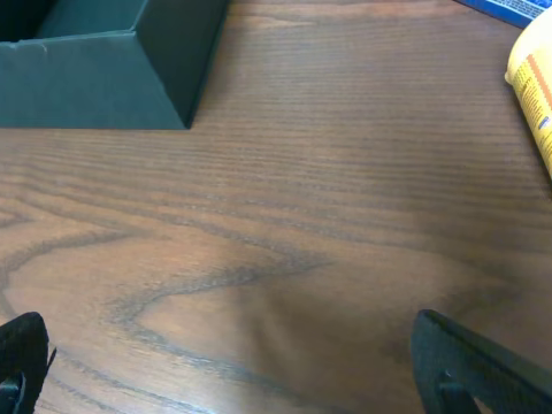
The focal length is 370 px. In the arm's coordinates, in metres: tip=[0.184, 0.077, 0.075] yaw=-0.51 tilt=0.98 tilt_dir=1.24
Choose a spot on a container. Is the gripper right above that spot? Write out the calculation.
Container: pixel (550, 75)
Going straight down, the gripper lands at: (272, 377)
Error right in the picture ~ 0.134 m
Error up in the picture ~ 0.114 m
Picture right, in the arm's axes = (cos(yaw), sin(yaw)) = (cos(-0.51), sin(-0.51)) = (0.873, -0.488)
Picture up, in the arm's axes = (-sin(yaw), cos(yaw)) = (0.488, 0.873)
Move = error right * picture right + error up * picture up = 0.134 * (0.873, -0.488) + 0.114 * (0.488, 0.873) = (0.173, 0.034) m
New position = tip + move = (0.184, 0.077) + (0.173, 0.034) = (0.357, 0.111) m
Length of the move = sqrt(0.173**2 + 0.034**2) = 0.176 m
Lined up (within 0.02 m)? 0.176 >= 0.02, so no
